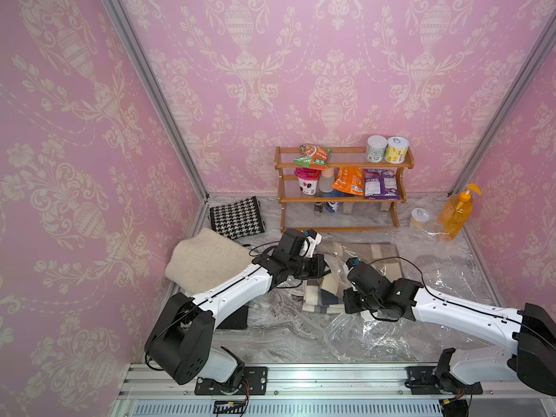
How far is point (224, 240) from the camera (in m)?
0.994
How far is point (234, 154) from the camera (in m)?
1.085
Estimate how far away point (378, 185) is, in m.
1.008
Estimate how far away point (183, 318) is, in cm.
43.5
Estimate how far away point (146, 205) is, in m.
0.858
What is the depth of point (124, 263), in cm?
76.2
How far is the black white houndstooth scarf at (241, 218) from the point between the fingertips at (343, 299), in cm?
54.1
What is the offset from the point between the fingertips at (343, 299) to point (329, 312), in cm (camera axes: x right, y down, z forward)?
-4.1, 6.0, 5.9
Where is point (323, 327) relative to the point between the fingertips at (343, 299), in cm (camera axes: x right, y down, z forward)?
-6.4, 5.0, -9.1
